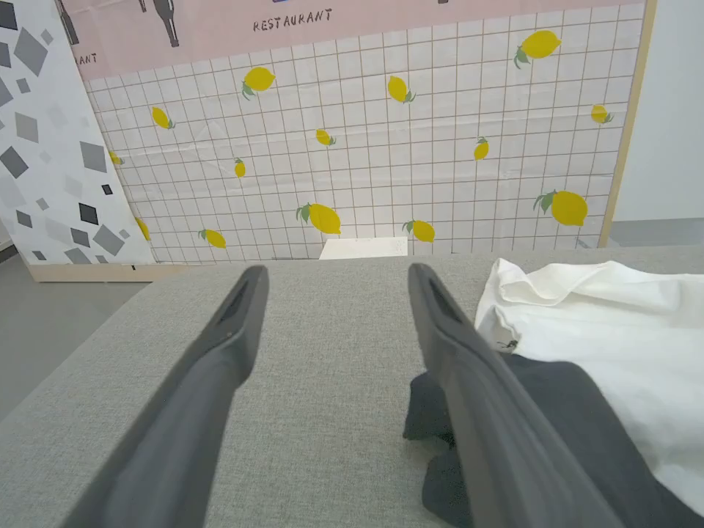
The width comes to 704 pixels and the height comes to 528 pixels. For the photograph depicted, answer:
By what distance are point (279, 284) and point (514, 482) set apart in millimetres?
373

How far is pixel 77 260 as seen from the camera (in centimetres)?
117.9

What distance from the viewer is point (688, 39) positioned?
0.853 m

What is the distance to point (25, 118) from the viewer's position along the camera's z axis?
0.919 meters

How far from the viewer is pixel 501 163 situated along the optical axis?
0.863 meters

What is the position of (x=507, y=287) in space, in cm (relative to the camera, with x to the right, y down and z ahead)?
(13.5, 2.0, 32.7)

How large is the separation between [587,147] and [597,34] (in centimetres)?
22.8

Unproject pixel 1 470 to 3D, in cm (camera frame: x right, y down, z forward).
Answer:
(-26.3, 15.7, 24.3)

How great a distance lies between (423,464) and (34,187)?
4.525 feet

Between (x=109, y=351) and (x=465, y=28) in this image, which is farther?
(x=465, y=28)

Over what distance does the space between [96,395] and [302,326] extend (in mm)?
191

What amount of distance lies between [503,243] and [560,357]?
2.594ft

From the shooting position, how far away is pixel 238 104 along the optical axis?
2.789 ft

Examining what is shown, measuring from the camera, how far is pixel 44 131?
3.072 ft

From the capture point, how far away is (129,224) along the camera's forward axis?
1.071 meters

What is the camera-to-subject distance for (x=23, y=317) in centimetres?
107.9

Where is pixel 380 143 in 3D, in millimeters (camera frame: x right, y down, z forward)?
(66, -293, 867)

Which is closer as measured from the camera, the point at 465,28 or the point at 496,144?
the point at 465,28

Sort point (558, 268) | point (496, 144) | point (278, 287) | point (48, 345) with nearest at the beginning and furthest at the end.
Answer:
point (558, 268) < point (278, 287) < point (496, 144) < point (48, 345)

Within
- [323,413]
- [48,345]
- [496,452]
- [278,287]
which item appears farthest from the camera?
[48,345]

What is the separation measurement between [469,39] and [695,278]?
2.098 feet

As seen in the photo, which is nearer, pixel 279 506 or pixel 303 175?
pixel 279 506

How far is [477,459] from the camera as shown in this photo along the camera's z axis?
2.78 inches
